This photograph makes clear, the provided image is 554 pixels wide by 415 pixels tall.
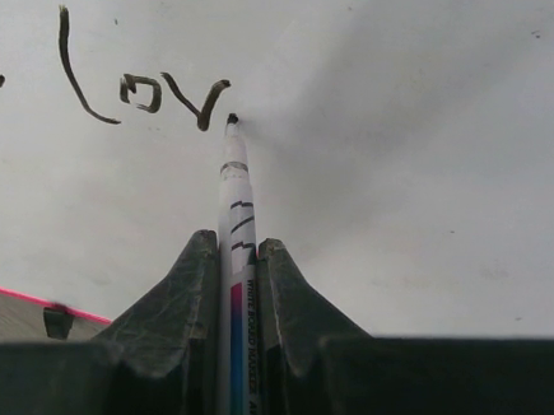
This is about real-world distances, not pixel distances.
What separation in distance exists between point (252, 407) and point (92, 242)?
0.666 feet

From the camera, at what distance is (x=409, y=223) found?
21.0 cm

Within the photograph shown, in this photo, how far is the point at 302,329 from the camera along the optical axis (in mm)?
85

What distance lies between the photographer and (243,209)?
0.465 feet

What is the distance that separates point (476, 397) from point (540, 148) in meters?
0.158

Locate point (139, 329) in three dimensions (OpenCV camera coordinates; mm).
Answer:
(-21, 19, 84)

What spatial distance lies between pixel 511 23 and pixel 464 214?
0.077 metres

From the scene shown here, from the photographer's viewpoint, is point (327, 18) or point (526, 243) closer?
point (327, 18)

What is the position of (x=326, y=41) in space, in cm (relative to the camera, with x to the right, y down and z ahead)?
(1.4, -4.7, 15.6)

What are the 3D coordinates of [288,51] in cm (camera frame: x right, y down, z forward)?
(0.3, -4.6, 16.2)

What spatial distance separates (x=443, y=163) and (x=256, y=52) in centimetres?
7.2

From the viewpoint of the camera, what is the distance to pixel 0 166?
243mm

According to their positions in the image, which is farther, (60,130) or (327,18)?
(60,130)

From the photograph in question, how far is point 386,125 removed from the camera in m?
0.176

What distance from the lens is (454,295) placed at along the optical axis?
0.240m

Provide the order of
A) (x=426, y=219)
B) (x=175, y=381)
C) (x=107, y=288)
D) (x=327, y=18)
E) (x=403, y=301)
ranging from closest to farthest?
(x=175, y=381), (x=327, y=18), (x=426, y=219), (x=403, y=301), (x=107, y=288)

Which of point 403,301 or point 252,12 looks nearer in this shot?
point 252,12

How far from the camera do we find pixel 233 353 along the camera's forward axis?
4.10 inches

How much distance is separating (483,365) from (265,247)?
99 mm

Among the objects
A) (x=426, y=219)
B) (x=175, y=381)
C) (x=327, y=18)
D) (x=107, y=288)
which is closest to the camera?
(x=175, y=381)

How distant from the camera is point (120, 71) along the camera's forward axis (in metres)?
0.181

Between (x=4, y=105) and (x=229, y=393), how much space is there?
6.43 inches

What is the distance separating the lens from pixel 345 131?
0.181 meters
